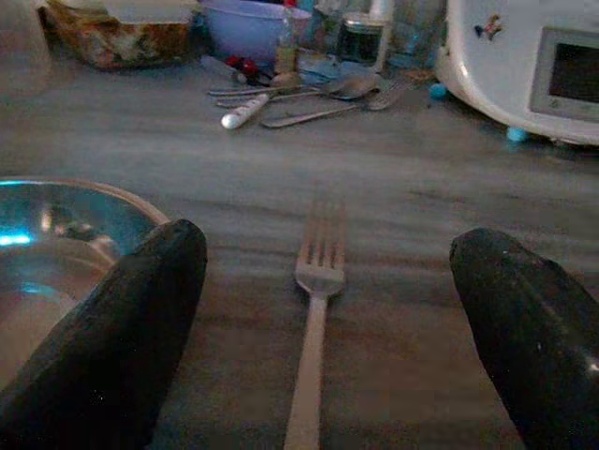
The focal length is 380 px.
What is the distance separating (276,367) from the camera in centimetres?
13.7

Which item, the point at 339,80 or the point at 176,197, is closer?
the point at 176,197

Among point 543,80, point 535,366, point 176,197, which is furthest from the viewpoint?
point 543,80

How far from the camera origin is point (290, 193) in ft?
0.773

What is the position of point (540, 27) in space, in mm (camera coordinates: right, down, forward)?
(224, -179, 347)

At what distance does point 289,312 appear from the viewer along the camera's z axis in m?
0.159

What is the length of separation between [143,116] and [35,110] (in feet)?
0.278

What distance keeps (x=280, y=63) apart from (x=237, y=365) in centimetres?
37.0

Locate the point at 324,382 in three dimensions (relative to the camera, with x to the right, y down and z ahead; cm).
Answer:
(0.9, 5.8, 13.5)

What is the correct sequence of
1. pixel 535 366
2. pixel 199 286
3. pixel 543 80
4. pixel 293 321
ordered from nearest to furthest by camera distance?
1. pixel 535 366
2. pixel 199 286
3. pixel 293 321
4. pixel 543 80

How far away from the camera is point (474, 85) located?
1.132 feet

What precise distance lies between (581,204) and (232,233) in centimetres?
24.5

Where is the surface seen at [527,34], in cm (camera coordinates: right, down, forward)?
(21.2, -17.3, 34.8)

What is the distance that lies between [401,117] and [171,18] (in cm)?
26.0

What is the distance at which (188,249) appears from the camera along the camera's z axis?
8.7cm

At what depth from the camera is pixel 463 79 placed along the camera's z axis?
1.146ft

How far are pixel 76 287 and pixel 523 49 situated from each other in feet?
1.317

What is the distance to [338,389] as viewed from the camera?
0.133 m

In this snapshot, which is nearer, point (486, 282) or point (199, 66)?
point (486, 282)

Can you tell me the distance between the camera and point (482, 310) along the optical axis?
83 millimetres

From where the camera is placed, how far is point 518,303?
7.0 cm

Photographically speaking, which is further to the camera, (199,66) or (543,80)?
(199,66)

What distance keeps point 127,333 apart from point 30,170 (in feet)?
0.721
